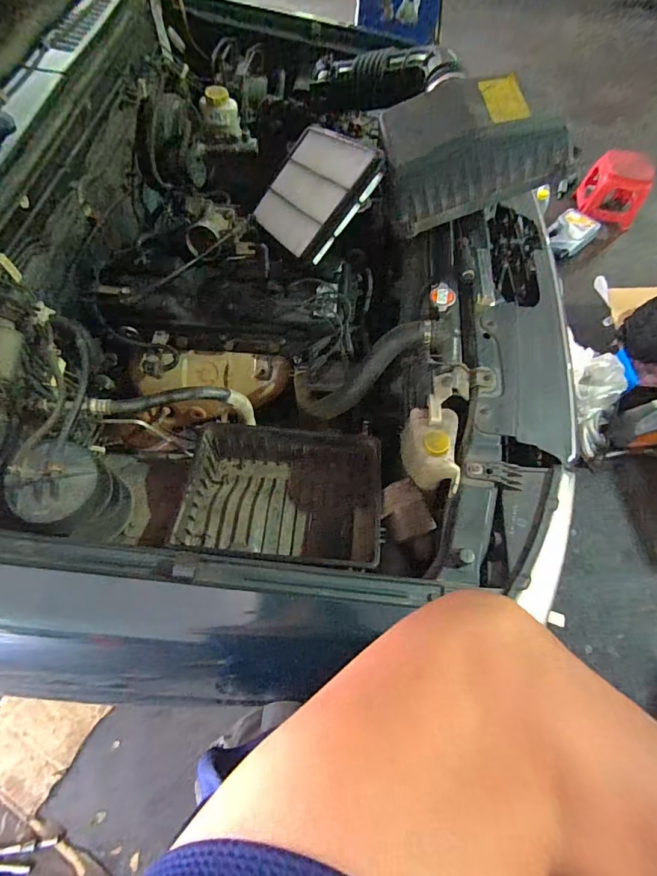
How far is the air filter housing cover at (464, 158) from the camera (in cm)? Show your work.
Edges: (386, 203), (570, 133)
Actual size ≈ 36.2 cm
Size in the image = √((570 − 386)² + (203 − 133)²) = 197 px
Focal length ≈ 420 px
Distance = focal length × actual size / size in the image = 420 × 36.2 / 197 = 77.2 cm
